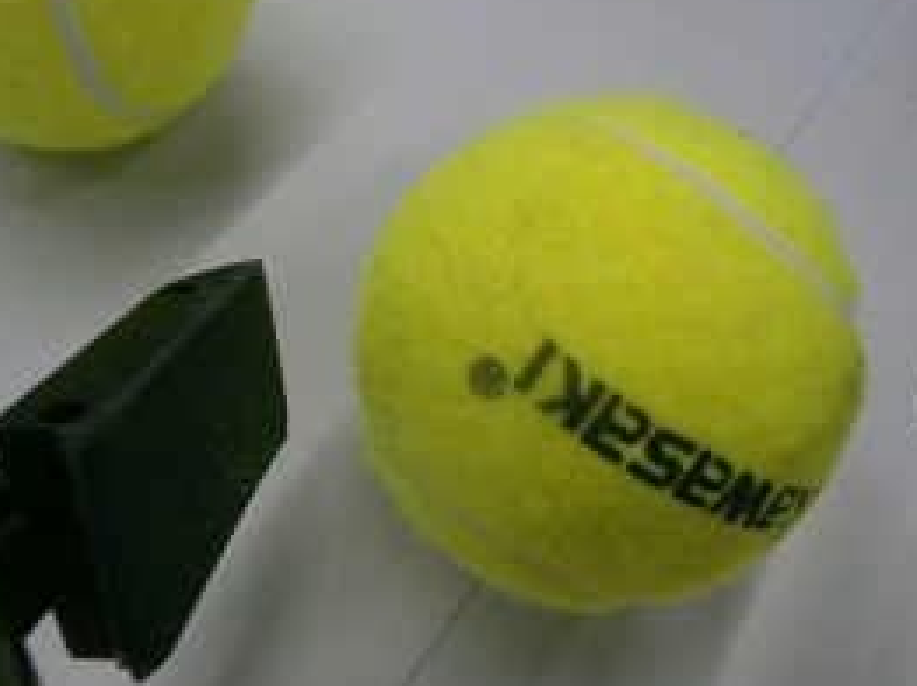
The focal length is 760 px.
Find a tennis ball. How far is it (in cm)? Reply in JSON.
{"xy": [610, 362], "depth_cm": 7.3}
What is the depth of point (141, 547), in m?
0.067
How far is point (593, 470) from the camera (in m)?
0.075
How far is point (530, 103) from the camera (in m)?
0.165
